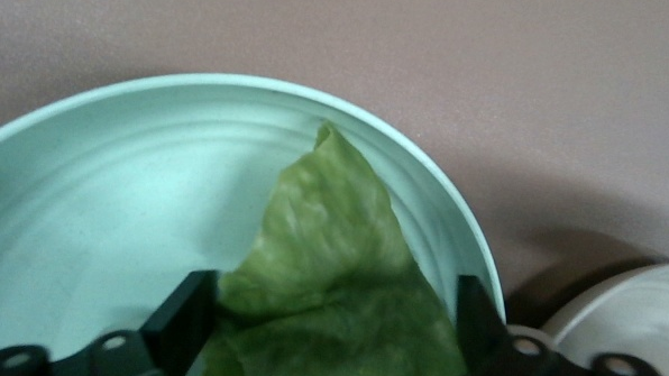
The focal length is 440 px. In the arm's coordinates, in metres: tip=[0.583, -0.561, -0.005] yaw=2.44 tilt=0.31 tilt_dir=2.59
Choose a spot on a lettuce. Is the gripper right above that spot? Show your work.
Lettuce: at (330, 310)
Spot straight below the gripper: (335, 297)
Error right in the image ≈ -0.008 m
Error up in the image ≈ 0.008 m (measured in the arm's xy plane; from this camera angle, the point appears below the landing spot)
Image right, in the arm's axes = (cos(yaw), sin(yaw)) = (cos(2.44), sin(2.44)) = (-0.764, 0.645)
Image up, in the arm's axes = (-sin(yaw), cos(yaw)) = (-0.645, -0.764)
Move = error right × image right + error up × image up = -0.008 × (-0.764, 0.645) + 0.008 × (-0.645, -0.764) = (0.001, -0.011) m
New position = tip + move = (0.583, -0.561) + (0.001, -0.011) = (0.584, -0.572) m
Length of the move = √(0.001² + (-0.011)²) = 0.011 m
Lined up (within 0.02 m)? 0.011 < 0.02, so yes
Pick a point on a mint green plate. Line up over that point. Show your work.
Mint green plate: at (136, 183)
Spot straight below the gripper: (335, 297)
Error right in the image ≈ -0.065 m
Error up in the image ≈ 0.049 m
Image right, in the arm's axes = (cos(yaw), sin(yaw)) = (cos(2.44), sin(2.44)) = (-0.764, 0.645)
Image up, in the arm's axes = (-sin(yaw), cos(yaw)) = (-0.645, -0.764)
Move = error right × image right + error up × image up = -0.065 × (-0.764, 0.645) + 0.049 × (-0.645, -0.764) = (0.018, -0.079) m
New position = tip + move = (0.583, -0.561) + (0.018, -0.079) = (0.601, -0.640) m
Length of the move = √(0.018² + (-0.079)²) = 0.081 m
Lined up already (within 0.02 m)? 0.081 ≥ 0.02, so no
